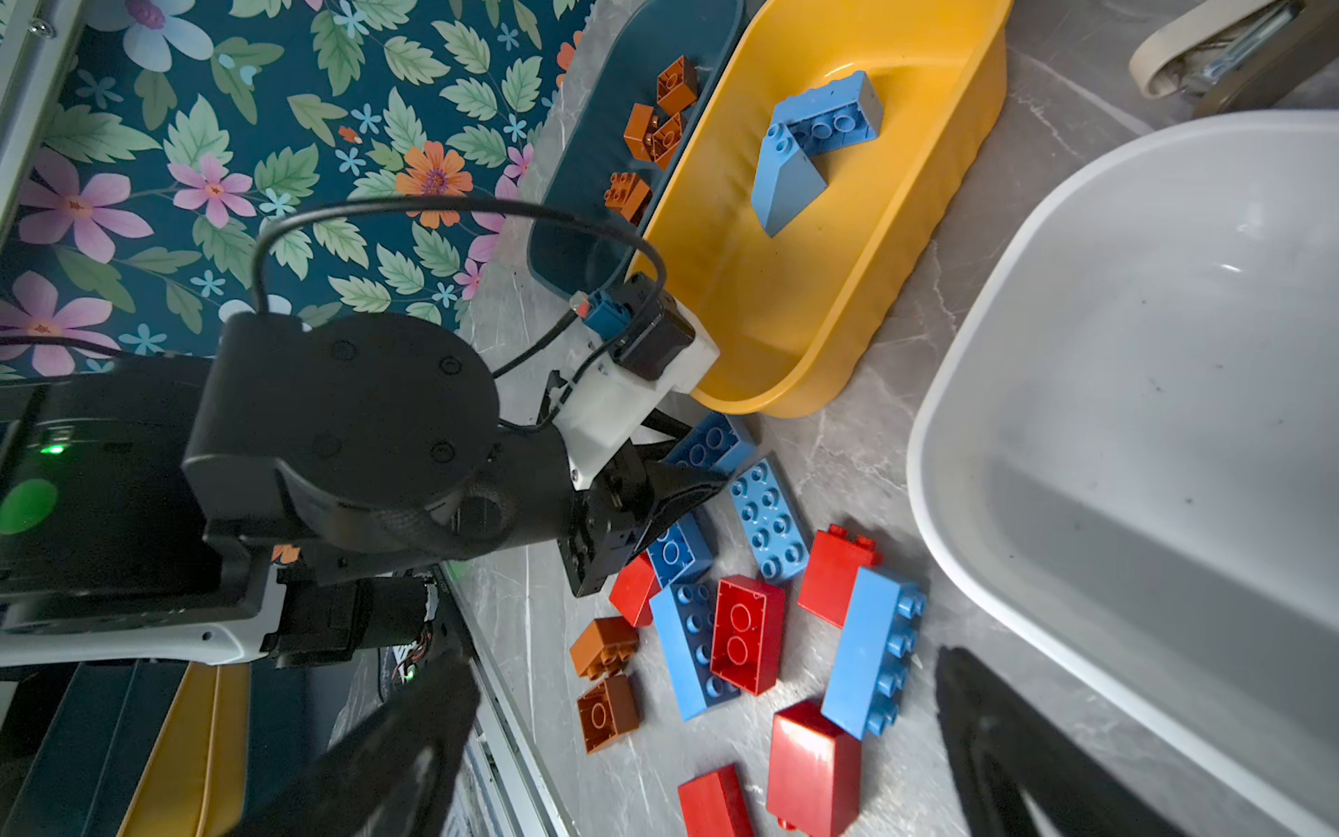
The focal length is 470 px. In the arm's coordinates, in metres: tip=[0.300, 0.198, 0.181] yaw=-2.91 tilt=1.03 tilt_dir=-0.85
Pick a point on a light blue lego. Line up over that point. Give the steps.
Light blue lego: pixel (679, 552)
Going straight down, the gripper lands at: (903, 645)
Gap right in the image ~ -0.128 m
Gap up in the image ~ 0.045 m
Image right, in the arm's axes = (cos(yaw), sin(yaw)) = (cos(-2.91), sin(-2.91)) = (-0.973, -0.230)
Image up, in the arm's axes = (-sin(yaw), cos(yaw)) = (0.230, -0.973)
Move = gap right * image right + gap up * image up = -0.128 * (-0.973, -0.230) + 0.045 * (0.230, -0.973) = (0.135, -0.014) m
Target = tip + move = (0.300, 0.198) + (0.135, -0.014) = (0.435, 0.184) m
Distance to move = sqrt(0.135**2 + (-0.014)**2) = 0.136 m
Lined up before the move (within 0.02 m)? 0.136 >= 0.02, so no
